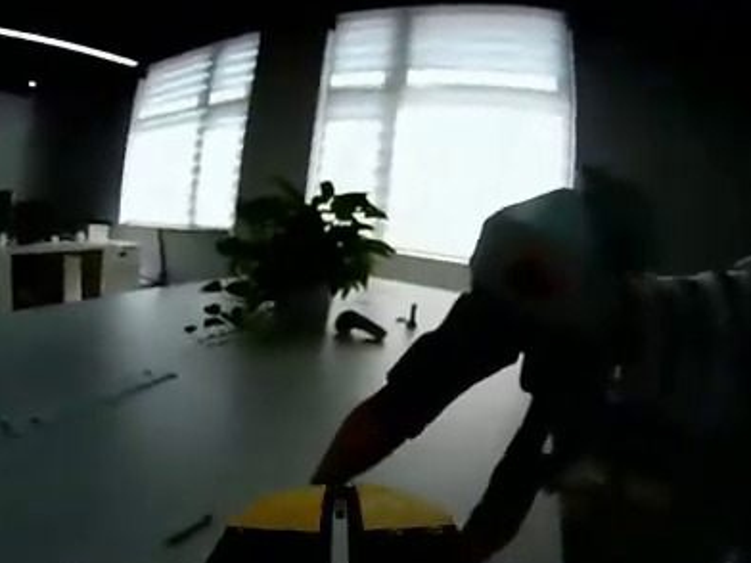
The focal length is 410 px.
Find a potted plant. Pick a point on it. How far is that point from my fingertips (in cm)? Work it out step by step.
Where the fingertips would meet: at (344, 499), depth: about 11.6 cm
Potted plant: at (297, 251), depth: about 92.0 cm
Ahead = object depth - fingertip depth = 92.0 - 11.6 = 80.4 cm
Right of the fingertips: about -8.4 cm
Down from the fingertips: about -18.9 cm
Distance = sqrt(ahead^2 + right^2 + down^2) = sqrt(80.4^2 + (-8.4)^2 + (-18.9)^2) = 83.0 cm
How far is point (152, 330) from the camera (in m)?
0.829
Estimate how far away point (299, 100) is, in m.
2.719
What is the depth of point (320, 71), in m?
2.620
